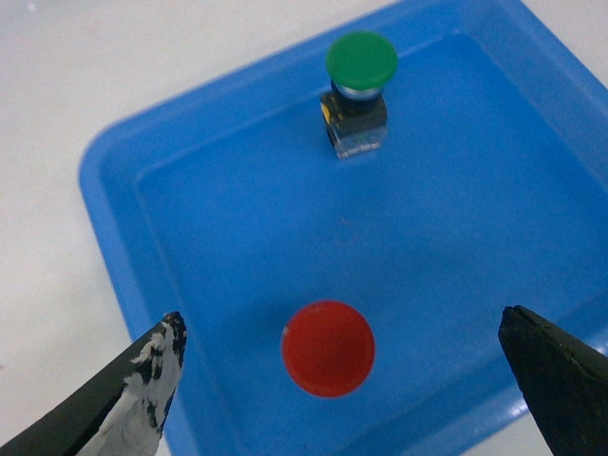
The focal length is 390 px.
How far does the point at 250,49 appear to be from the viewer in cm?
31.2

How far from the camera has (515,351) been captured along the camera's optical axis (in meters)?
0.096

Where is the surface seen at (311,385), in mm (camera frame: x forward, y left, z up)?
(153, 0, -60)

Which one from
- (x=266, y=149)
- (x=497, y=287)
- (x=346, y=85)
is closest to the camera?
(x=346, y=85)

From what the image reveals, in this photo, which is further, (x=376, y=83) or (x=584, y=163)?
(x=584, y=163)

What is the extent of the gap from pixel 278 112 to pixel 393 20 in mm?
107

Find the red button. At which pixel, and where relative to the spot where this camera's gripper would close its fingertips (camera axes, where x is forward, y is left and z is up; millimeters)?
[329,349], offset (58, 2, -24)

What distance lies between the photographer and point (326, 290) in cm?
24.1

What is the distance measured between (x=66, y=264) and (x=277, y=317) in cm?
14.7

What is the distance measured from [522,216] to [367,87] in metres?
0.137

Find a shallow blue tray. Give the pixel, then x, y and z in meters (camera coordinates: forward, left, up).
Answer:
[237,218], at (0.260, 0.050, 0.012)

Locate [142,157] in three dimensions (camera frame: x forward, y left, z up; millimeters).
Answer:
(266, 118, 55)

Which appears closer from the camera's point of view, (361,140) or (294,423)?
(294,423)

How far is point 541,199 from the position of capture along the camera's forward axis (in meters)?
0.257

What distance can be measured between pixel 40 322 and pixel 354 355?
0.684ft

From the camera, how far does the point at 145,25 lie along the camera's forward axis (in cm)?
32.7

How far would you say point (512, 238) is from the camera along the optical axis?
0.249 m

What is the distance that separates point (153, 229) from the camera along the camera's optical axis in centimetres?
25.8

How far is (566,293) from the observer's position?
0.771ft
